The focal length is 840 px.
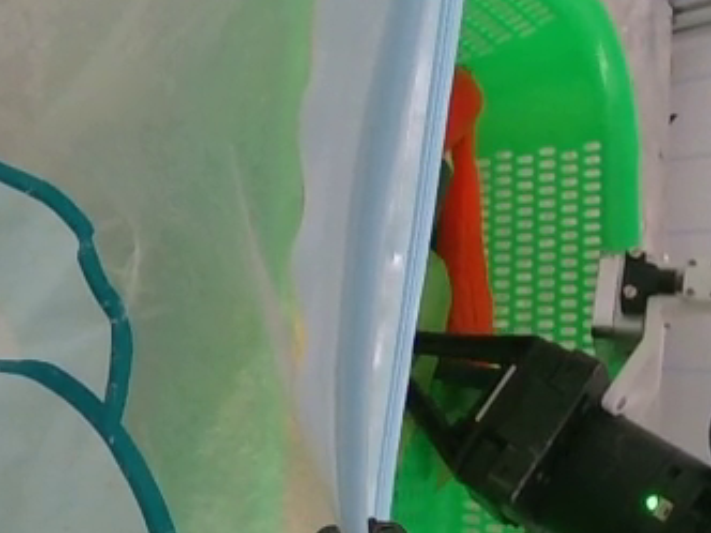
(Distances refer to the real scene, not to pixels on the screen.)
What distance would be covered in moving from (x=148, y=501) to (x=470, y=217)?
0.236 meters

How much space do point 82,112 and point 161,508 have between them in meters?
0.144

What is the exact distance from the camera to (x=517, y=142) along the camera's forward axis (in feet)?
1.528

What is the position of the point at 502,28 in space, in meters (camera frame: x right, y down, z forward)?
(0.073, -0.119, 0.422)

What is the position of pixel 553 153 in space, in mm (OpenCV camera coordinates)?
(107, -61, 456)

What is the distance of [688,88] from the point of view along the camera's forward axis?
86.0 cm

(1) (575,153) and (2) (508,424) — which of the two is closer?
(2) (508,424)

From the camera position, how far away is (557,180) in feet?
1.484

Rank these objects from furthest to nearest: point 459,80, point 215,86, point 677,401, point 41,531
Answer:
point 677,401
point 459,80
point 215,86
point 41,531

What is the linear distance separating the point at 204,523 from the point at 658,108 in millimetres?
616

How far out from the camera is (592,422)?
32.3 cm

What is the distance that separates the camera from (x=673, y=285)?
0.351 metres

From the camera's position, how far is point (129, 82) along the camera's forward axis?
310 millimetres

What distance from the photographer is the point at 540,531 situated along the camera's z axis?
0.334 metres

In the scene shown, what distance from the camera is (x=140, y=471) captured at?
0.294 meters

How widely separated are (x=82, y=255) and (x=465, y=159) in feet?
0.781

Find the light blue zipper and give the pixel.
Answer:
[405,148]

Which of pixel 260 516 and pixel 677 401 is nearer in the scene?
pixel 260 516

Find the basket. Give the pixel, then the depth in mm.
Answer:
[545, 212], 454 mm
